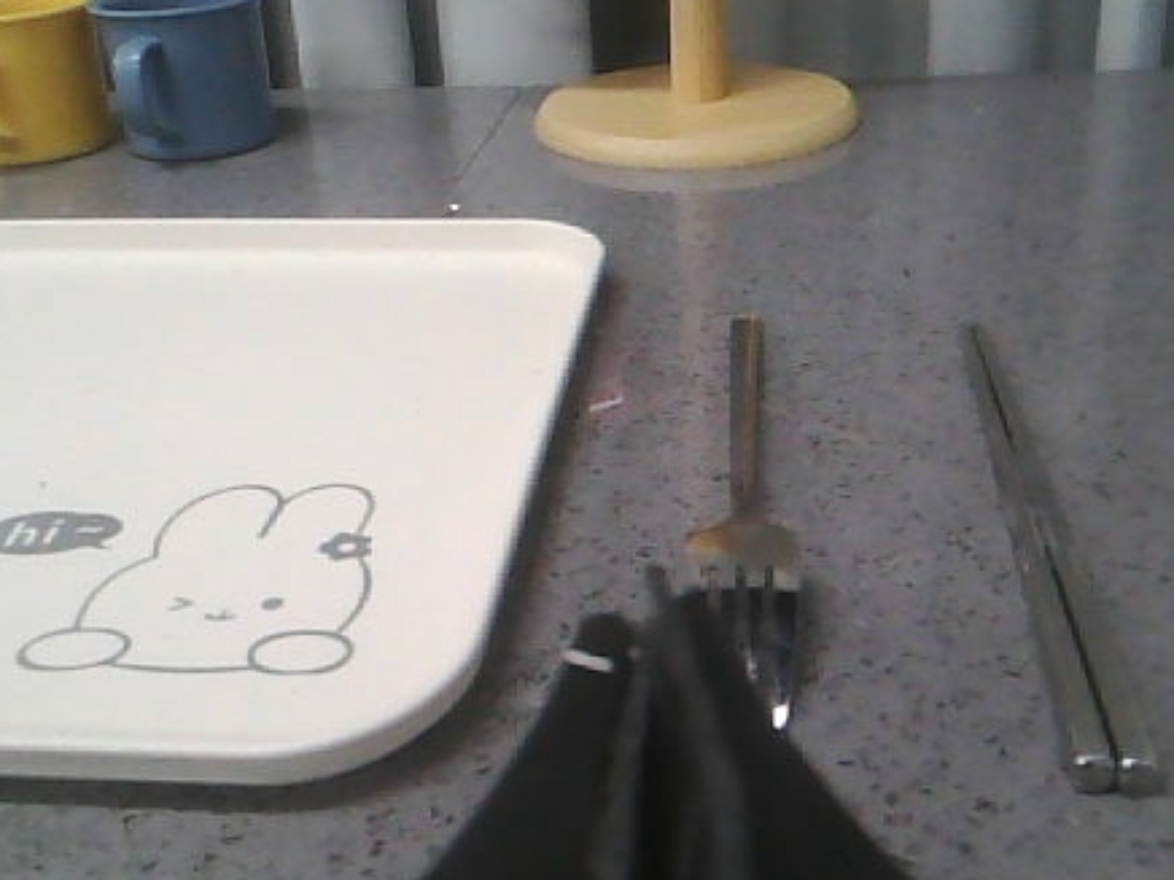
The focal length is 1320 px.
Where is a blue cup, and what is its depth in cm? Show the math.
Location: (184, 47)
Edge pixels: (115, 78), (268, 64)
Size in pixels = sqrt((268 - 115)**2 + (78 - 64)**2) = 154 px
Physical size ~ 6.8 cm
Depth = focal length * physical size / size in pixels = 1320 * 6.8 / 154 = 58.3 cm
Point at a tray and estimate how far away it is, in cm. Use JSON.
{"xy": [154, 499], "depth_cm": 32.2}
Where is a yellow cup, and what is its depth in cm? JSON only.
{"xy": [22, 65], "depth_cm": 58.3}
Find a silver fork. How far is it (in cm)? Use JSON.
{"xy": [747, 558], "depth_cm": 26.3}
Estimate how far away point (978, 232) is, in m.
0.47
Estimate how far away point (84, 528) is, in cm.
31.1
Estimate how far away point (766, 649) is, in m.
0.25
